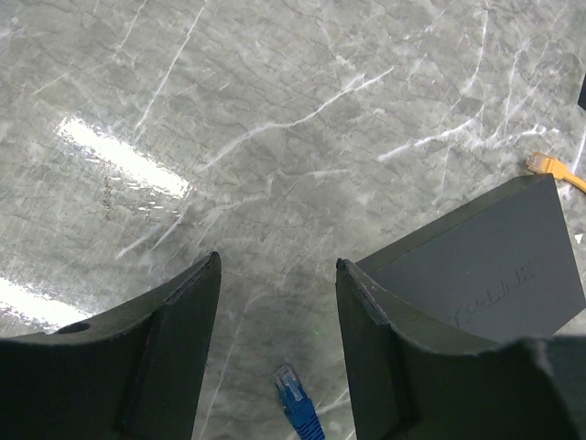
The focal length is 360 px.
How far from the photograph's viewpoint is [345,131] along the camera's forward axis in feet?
0.669

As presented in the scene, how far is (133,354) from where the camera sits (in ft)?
0.229

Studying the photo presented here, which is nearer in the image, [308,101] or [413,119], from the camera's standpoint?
[308,101]

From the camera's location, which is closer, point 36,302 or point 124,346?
point 124,346

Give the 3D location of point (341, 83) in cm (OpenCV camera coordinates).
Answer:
(2.8, -7.9, 20.3)

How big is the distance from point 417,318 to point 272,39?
0.162 m

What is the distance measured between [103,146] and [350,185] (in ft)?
0.417

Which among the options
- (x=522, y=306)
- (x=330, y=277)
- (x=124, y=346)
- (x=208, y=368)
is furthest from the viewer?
(x=522, y=306)

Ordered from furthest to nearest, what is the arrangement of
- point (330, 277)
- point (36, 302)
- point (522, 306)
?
point (522, 306) > point (330, 277) > point (36, 302)

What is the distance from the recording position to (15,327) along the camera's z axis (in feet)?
0.481

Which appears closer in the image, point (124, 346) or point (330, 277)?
point (124, 346)

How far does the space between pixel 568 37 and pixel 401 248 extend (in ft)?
0.771

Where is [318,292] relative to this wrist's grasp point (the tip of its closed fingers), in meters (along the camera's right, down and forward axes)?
(0.020, 0.021, 0.048)

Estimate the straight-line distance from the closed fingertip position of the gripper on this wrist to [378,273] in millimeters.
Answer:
61

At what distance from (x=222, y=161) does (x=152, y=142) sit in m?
0.033

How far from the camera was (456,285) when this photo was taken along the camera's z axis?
20.1 centimetres

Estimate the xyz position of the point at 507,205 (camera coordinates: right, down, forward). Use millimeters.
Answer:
(132, -10, 217)

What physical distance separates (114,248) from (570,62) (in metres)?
0.350

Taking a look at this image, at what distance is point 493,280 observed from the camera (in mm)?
212

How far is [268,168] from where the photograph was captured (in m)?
0.187

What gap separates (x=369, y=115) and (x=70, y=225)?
16.5 centimetres

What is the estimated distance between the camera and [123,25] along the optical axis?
0.162 metres

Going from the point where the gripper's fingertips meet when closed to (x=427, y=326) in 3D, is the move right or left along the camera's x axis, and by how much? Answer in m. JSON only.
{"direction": "right", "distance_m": 0.036}

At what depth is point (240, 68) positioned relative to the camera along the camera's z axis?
182 mm

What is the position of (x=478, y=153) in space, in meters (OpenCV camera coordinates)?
(0.127, -0.047, 0.242)

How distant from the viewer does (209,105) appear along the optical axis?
17.6 cm

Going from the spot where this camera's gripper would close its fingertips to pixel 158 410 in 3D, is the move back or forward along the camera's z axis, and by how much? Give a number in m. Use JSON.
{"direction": "back", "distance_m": 0.066}
